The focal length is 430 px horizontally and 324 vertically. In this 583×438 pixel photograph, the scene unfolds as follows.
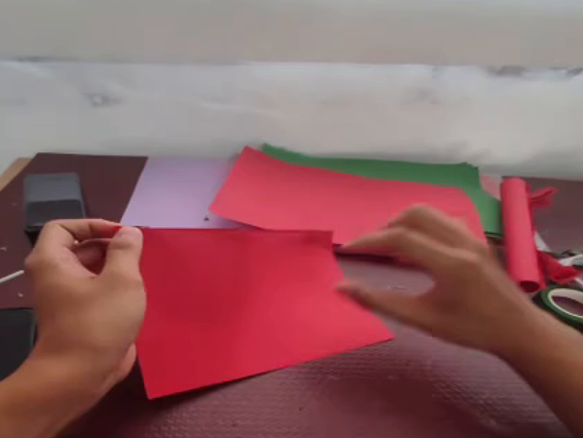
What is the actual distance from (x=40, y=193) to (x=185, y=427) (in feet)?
1.093

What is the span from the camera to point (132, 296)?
0.227 m

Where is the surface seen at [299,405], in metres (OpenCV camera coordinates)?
(0.007, 0.172, 0.272)

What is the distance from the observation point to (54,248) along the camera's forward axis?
0.235 meters

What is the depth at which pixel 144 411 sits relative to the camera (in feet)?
0.821

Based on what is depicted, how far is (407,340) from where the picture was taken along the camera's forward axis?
0.351 metres

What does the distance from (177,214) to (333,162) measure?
0.779 ft

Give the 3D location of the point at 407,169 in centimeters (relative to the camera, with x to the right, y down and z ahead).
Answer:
(15.0, -7.9, 62.9)

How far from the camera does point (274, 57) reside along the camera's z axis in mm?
601

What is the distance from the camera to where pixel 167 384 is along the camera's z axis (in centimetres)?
24.9

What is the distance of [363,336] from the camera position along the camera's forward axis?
34.3cm

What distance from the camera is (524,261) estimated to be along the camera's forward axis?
455mm

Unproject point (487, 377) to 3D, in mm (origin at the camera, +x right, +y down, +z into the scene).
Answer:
(153, 163, 323)

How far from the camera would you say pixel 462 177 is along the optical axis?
0.647 metres
